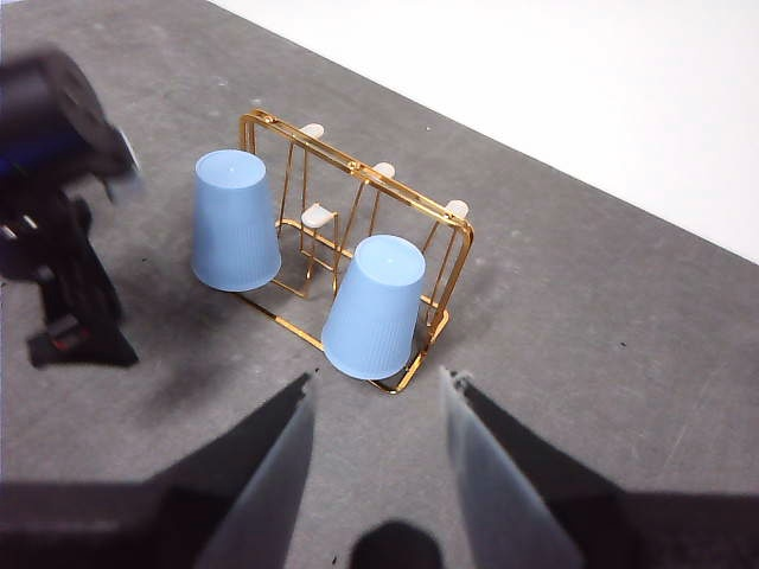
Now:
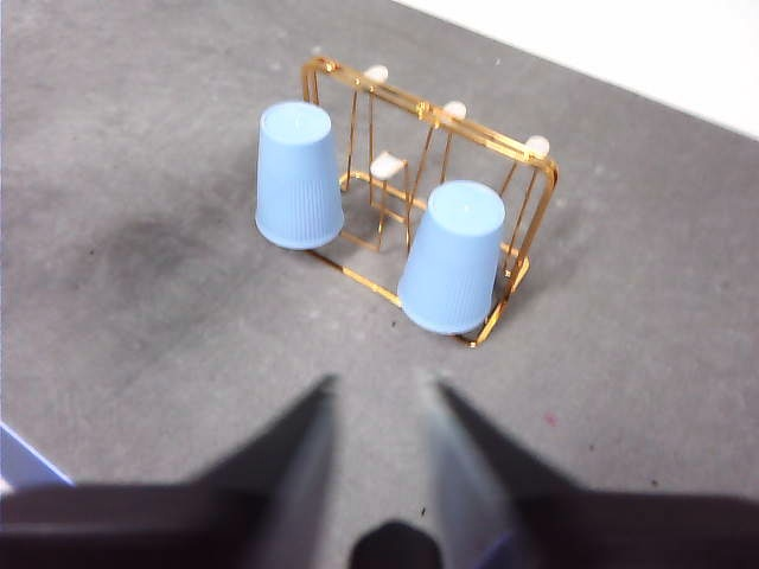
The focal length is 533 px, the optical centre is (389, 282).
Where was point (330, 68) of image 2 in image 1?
[268, 120]
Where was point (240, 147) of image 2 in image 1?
[171, 188]
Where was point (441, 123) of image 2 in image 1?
[371, 181]
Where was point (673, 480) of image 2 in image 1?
hidden
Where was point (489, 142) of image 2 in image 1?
[413, 202]
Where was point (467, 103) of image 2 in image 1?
[397, 164]
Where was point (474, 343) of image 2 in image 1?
[394, 391]
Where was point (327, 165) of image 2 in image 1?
[261, 211]
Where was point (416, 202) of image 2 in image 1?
[345, 251]
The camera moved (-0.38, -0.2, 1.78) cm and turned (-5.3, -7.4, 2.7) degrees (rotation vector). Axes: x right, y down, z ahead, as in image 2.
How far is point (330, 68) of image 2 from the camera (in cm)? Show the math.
Same point in image 1: (268, 120)
Lens distortion: small
Without the rotation = (268, 120) rotated by (5.3, 7.4, -2.7) degrees = (327, 73)
Disparity in y = 73 - 68 = 5 px, too small to triangulate
Depth by eye: about 43.5 cm
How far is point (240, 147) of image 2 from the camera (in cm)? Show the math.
Same point in image 1: (171, 188)
Lens distortion: small
Without the rotation = (171, 188) rotated by (5.3, 7.4, -2.7) degrees = (239, 150)
Disparity in y = 150 - 147 = 3 px, too small to triangulate
Depth by eye: about 61.4 cm
